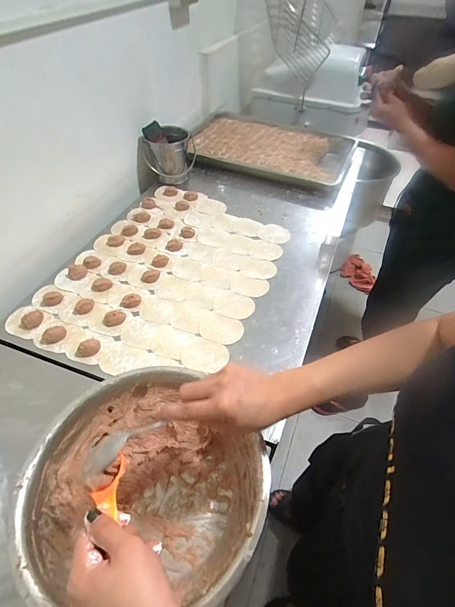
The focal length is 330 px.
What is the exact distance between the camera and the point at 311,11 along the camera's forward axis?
1.816m

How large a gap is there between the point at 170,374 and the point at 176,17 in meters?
1.133

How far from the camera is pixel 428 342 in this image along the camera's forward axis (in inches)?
14.19

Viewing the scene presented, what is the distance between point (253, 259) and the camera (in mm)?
822

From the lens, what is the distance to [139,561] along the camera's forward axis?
25.0 centimetres

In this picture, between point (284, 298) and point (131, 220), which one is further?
point (131, 220)

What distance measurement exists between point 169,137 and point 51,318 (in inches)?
26.36

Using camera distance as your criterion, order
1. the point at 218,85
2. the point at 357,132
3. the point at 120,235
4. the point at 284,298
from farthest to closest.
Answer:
1. the point at 357,132
2. the point at 218,85
3. the point at 120,235
4. the point at 284,298

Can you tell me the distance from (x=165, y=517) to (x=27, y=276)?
0.591 meters

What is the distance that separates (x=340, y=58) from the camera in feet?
4.021

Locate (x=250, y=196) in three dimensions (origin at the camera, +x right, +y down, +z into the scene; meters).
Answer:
(0.074, -0.336, 1.039)

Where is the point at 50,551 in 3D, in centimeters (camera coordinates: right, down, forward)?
(-20.4, 28.6, 38.3)

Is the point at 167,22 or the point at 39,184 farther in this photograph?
the point at 167,22

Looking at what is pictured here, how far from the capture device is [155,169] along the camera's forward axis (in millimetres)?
1043

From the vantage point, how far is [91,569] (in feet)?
0.809

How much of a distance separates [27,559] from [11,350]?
0.406m

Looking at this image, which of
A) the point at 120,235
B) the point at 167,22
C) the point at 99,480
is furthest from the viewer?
the point at 167,22

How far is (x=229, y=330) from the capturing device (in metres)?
0.681

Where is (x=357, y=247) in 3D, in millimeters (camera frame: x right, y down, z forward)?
(803, -344, 1999)

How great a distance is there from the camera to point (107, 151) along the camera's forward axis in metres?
0.993

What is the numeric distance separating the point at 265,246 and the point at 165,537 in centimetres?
65.3

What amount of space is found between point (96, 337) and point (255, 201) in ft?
2.051

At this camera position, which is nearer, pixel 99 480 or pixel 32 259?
pixel 99 480
